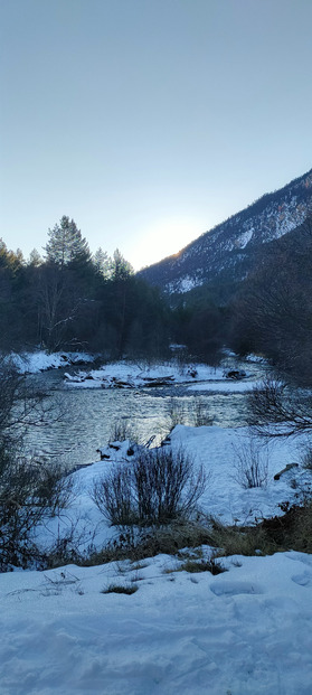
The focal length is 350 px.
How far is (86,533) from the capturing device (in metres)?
6.29

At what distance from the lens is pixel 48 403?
19.6 meters

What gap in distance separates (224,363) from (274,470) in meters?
35.2

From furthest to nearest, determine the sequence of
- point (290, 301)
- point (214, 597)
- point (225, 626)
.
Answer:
point (290, 301), point (214, 597), point (225, 626)

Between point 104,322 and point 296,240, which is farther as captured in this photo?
point 104,322

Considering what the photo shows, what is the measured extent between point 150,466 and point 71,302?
36370mm

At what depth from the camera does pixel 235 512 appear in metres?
7.45

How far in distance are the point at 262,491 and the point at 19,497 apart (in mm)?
5500

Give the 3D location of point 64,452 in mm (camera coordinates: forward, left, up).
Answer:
(12414, 3217, -3688)

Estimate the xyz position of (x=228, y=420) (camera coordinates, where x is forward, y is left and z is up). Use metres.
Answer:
(17.53, -3.60, -3.60)

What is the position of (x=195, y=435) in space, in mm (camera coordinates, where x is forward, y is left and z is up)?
(13633, -1508, -3404)

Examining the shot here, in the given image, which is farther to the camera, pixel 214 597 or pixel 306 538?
pixel 306 538

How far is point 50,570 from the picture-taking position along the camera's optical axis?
4434mm

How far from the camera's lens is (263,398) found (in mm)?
7926

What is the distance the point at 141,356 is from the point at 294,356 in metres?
23.9

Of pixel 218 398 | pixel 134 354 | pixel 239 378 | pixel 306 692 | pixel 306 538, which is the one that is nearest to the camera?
pixel 306 692

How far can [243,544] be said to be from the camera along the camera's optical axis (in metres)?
4.47

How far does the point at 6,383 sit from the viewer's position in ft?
26.0

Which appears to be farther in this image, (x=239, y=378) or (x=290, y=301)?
(x=239, y=378)

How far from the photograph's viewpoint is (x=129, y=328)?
50.2 metres

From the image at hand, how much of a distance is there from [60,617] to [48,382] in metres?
25.5

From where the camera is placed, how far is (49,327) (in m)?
38.7

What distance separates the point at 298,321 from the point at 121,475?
1358 centimetres
